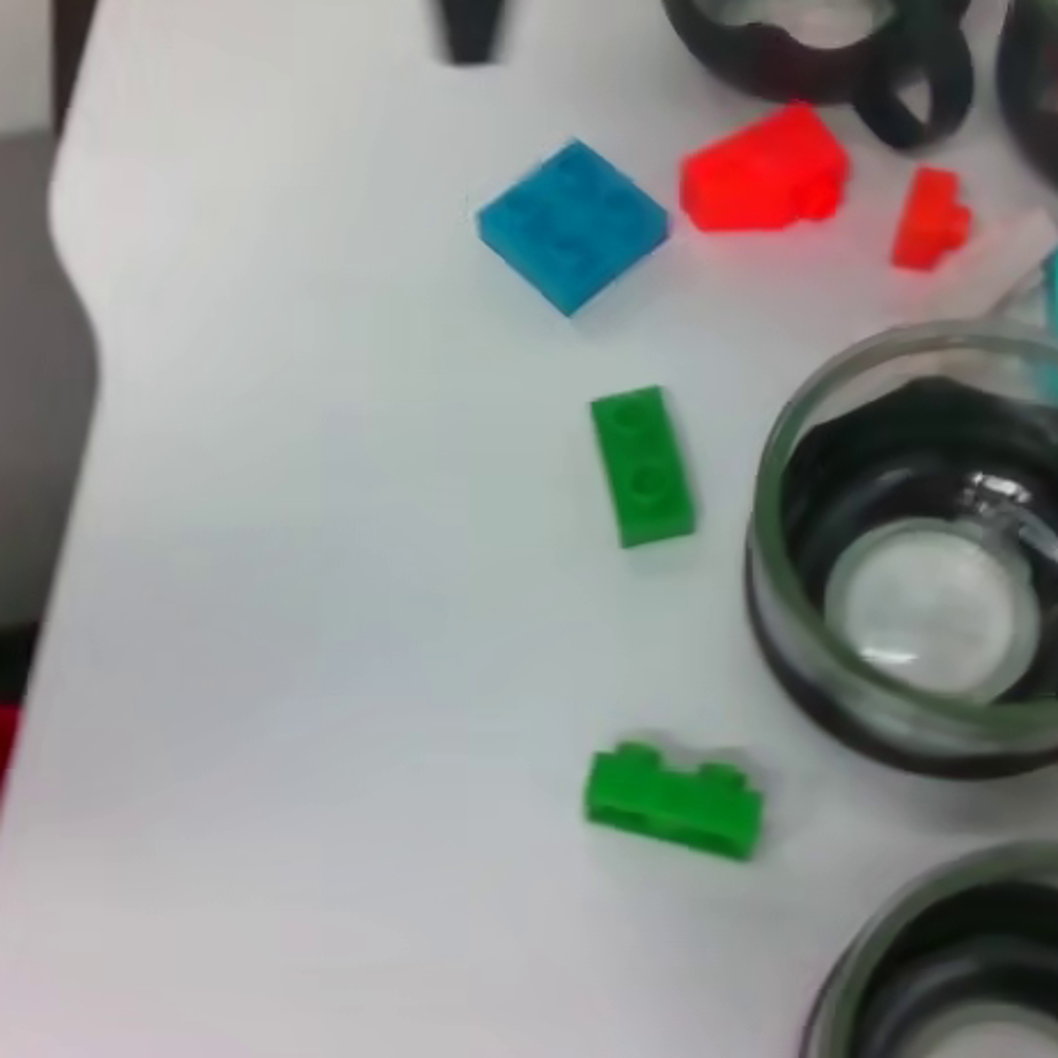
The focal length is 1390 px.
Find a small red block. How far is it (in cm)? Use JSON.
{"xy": [935, 226], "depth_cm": 30.4}
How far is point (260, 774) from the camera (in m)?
0.277
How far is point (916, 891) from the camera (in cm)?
21.3
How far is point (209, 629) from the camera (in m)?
0.292
